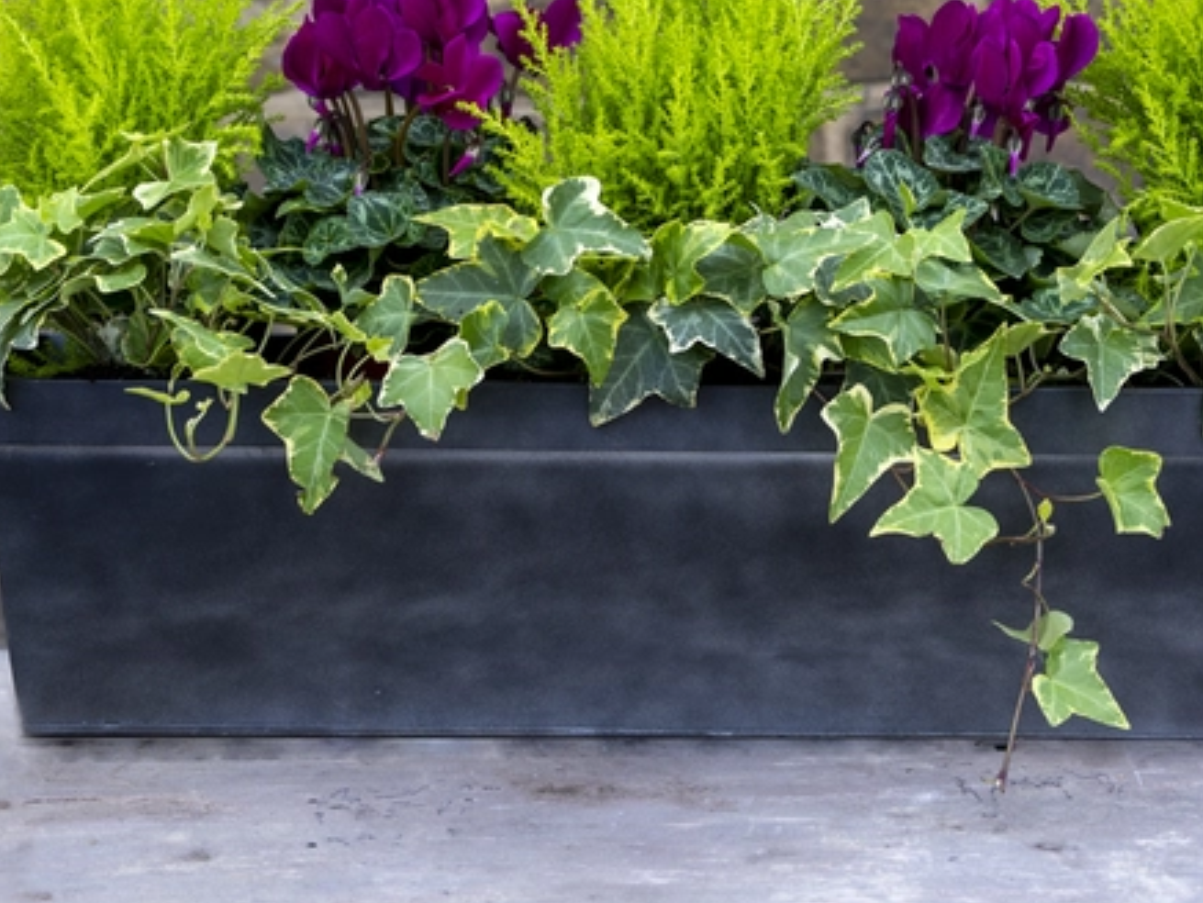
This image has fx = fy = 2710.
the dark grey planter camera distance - 45.9 inches
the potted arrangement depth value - 44.6 inches
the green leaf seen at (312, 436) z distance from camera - 44.6 inches
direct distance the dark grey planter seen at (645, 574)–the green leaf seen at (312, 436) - 6.1 inches
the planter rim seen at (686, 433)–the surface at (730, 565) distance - 2.4 inches
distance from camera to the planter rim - 45.4 inches
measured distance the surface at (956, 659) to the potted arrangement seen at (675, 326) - 7.6 inches
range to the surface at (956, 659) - 46.2 inches
